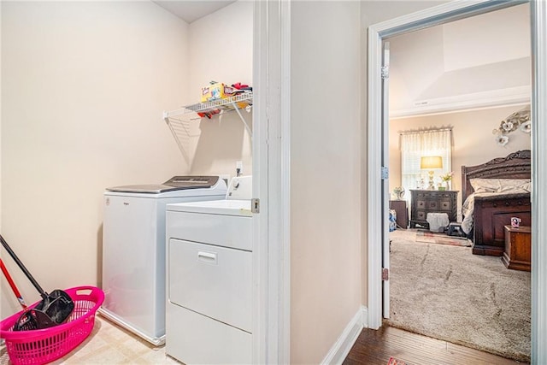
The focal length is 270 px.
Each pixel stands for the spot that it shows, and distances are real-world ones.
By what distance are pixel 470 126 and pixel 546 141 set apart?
192 inches

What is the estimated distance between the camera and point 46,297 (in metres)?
1.65

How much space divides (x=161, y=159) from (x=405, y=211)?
4910 millimetres

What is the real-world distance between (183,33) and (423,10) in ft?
7.28

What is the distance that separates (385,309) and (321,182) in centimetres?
121

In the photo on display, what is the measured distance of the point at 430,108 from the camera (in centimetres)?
549

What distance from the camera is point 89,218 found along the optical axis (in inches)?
82.1

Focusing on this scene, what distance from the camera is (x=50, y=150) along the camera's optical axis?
1889mm

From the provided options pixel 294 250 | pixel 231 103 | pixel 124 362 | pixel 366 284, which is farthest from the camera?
pixel 231 103

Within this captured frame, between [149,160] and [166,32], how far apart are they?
4.15ft

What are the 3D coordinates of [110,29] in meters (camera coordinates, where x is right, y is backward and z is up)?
(-1.35, -2.20, 1.26)

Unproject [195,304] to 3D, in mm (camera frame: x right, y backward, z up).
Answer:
(-396, -1348, -618)

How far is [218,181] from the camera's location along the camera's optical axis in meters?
2.10

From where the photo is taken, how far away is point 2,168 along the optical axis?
168 centimetres

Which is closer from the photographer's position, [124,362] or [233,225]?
[233,225]

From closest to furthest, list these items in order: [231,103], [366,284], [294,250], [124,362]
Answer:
[294,250]
[124,362]
[366,284]
[231,103]

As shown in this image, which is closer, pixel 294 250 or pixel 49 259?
pixel 294 250

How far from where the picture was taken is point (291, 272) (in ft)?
3.46

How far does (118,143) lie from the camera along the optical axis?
7.42 ft

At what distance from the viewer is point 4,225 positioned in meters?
1.69

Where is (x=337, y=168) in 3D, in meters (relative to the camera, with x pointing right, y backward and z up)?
(0.35, -1.46, 0.08)

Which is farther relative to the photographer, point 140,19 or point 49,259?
point 140,19

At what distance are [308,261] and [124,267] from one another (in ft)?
4.24
